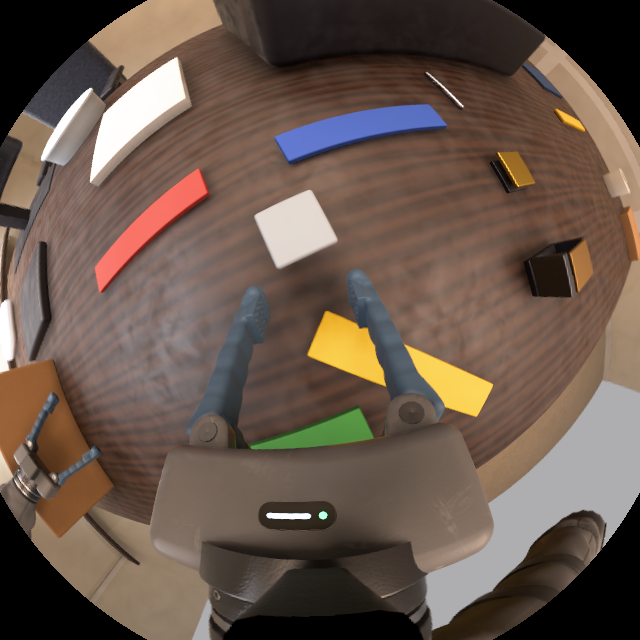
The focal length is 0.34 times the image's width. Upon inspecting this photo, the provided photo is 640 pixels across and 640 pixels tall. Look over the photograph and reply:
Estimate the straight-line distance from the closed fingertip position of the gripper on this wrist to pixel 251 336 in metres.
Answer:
0.056

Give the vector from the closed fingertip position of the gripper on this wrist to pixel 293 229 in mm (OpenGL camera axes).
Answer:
(-9, 47, 24)

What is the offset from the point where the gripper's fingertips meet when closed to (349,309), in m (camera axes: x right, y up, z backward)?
(0.038, -0.010, -0.026)

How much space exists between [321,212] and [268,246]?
4.7 cm

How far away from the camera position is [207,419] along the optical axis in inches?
2.92

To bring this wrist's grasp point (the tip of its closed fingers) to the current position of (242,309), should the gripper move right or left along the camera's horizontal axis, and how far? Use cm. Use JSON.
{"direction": "left", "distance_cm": 4.5}

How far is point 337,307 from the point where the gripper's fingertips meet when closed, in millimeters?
38

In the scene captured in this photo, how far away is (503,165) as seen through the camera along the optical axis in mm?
159

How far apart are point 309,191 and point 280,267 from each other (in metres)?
0.064

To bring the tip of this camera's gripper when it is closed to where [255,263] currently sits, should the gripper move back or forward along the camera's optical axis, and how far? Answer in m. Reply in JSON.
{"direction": "forward", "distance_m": 0.025}

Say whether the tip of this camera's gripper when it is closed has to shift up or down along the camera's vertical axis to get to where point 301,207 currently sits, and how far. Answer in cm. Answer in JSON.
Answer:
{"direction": "up", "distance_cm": 6.5}

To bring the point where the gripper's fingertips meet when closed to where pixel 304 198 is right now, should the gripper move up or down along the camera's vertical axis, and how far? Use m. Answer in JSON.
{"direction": "up", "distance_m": 0.073}

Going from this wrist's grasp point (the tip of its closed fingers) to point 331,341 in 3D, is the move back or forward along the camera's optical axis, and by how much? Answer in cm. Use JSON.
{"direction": "forward", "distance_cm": 2.0}

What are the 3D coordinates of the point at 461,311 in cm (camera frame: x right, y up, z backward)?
(15.0, 0.9, -19.9)

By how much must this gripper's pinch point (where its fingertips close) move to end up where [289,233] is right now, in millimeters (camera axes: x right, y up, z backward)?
(-12, 44, 24)

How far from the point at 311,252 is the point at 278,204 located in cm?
4.7

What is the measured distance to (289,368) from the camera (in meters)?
0.208

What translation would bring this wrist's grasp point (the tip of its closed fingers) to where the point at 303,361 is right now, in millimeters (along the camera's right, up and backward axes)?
(-5, -59, -31)

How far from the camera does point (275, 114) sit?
0.601 feet

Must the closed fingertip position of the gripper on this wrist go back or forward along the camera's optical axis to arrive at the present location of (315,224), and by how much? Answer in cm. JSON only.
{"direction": "back", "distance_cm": 2.5}
